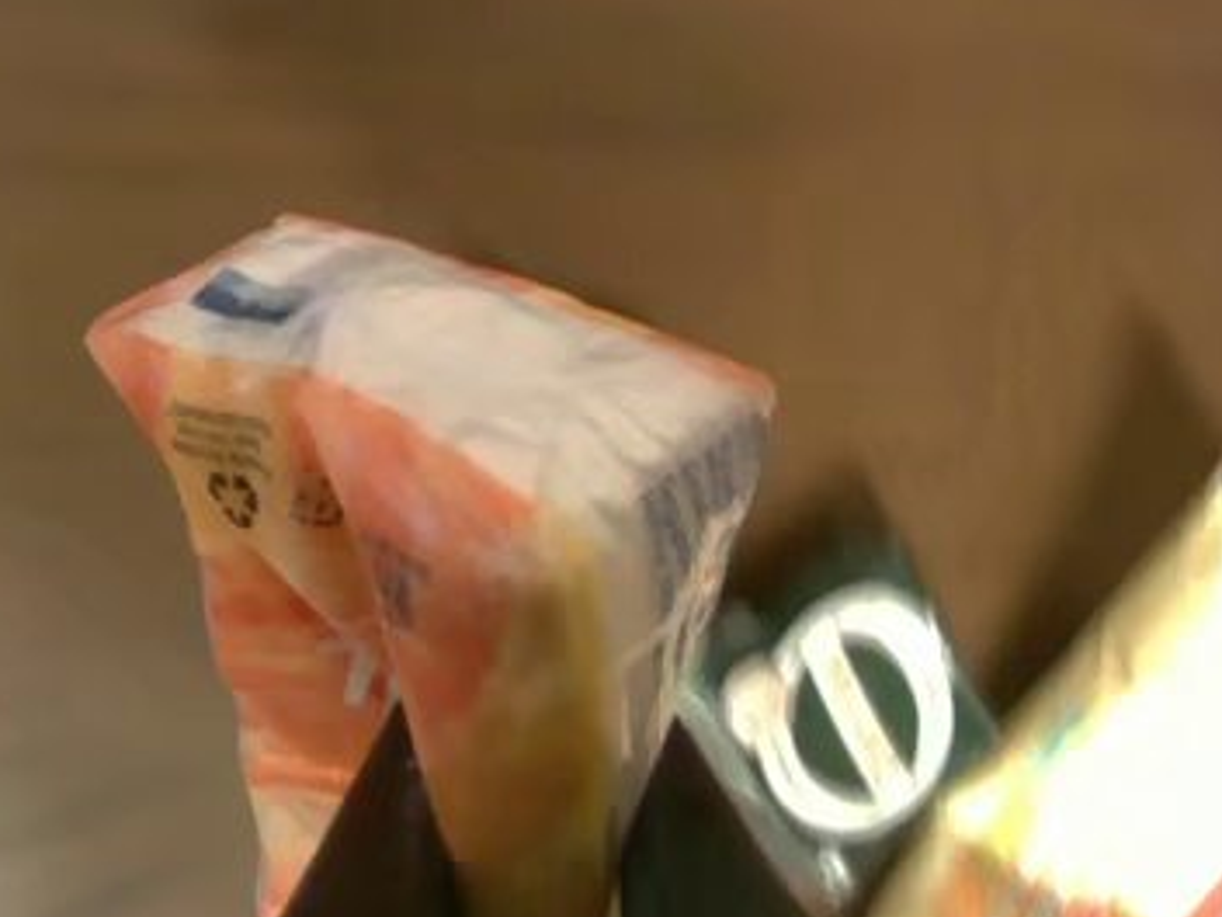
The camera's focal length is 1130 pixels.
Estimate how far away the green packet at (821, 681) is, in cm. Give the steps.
Physical size ≈ 6.7 cm
Edges: (768, 600), (912, 820)
Size in the image = √((912 − 768)² + (820 − 600)²) = 263 px
Depth = focal length × physical size ÷ size in the image = 1130 × 6.7 ÷ 263 = 28.8 cm
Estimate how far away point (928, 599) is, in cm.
31.4
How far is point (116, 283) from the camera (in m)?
0.242
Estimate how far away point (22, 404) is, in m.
0.236
